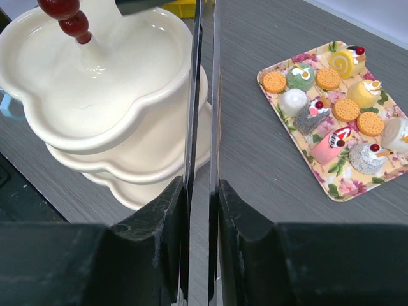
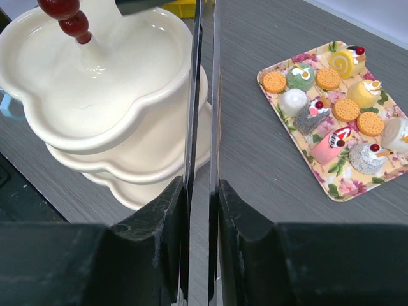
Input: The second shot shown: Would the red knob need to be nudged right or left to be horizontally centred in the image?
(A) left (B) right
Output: B
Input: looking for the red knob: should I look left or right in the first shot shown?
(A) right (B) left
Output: B
